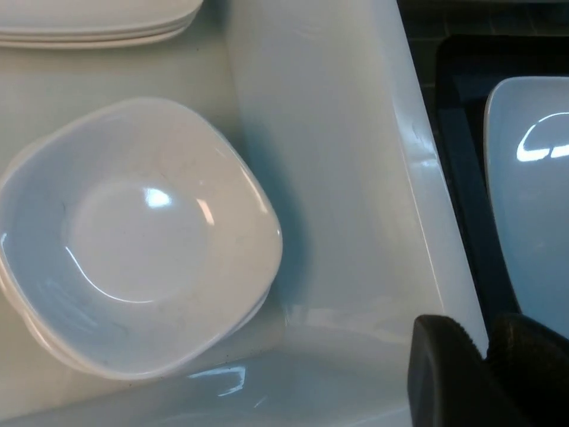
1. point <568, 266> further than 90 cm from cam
no
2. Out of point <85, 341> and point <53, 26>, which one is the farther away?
point <53, 26>
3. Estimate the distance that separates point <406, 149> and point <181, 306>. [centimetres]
13.7 cm
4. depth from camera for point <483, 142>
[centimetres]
42.3 cm
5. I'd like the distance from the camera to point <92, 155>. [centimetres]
26.9 cm
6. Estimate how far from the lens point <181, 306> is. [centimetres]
27.6 cm
